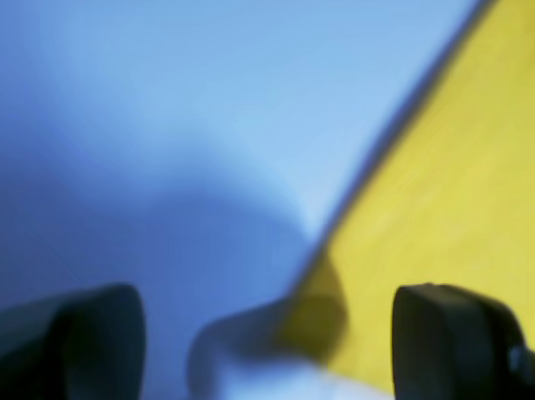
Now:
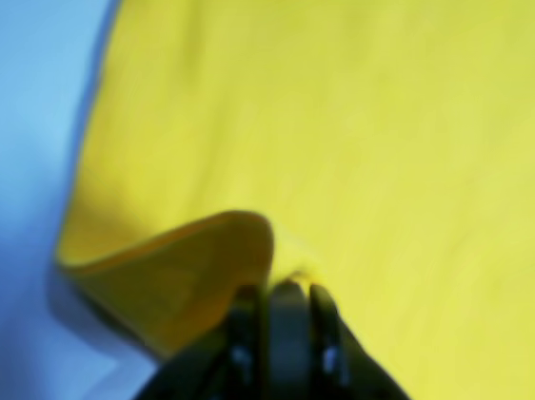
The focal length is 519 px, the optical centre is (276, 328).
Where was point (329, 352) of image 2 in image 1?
on the gripper
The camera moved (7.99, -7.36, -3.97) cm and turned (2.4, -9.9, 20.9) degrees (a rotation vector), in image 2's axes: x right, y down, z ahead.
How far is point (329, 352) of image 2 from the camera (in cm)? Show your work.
Match in image 1: it moves with the camera, so can't triangulate
Estimated depth: about 9.4 cm
